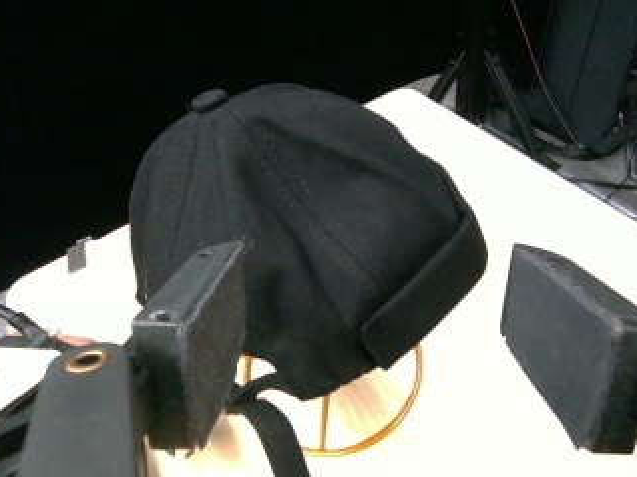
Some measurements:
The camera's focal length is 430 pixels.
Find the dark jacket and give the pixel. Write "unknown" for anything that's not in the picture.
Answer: unknown
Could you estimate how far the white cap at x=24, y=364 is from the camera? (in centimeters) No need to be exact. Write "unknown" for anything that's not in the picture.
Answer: unknown
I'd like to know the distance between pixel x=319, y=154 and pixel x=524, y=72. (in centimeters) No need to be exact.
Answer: 145 centimetres.
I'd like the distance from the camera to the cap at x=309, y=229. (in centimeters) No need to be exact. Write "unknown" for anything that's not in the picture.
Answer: 18 centimetres.
